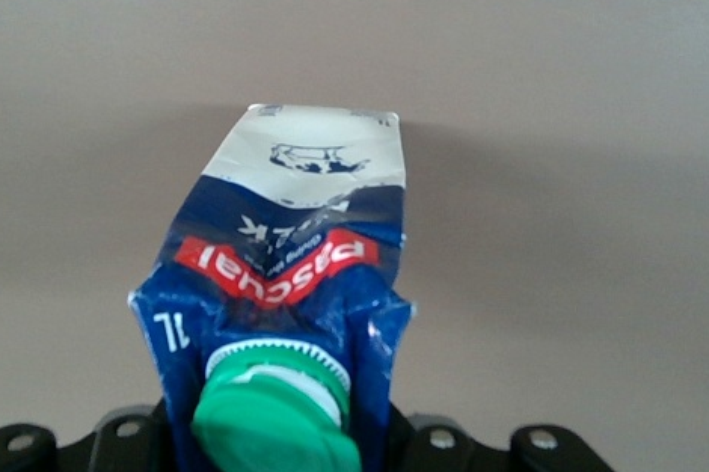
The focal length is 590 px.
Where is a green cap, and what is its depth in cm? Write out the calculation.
Location: (272, 415)
Opposite edges: (194, 416), (346, 424)
Size in pixels = √((346 - 194)² + (424 - 416)²) = 152 px
Physical size ≈ 3.3 cm
Distance from the camera = focal length · physical size / size in pixels = 590 · 3.3 / 152 = 12.8 cm
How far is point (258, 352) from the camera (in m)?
0.125
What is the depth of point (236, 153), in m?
0.226
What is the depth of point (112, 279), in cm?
39.9
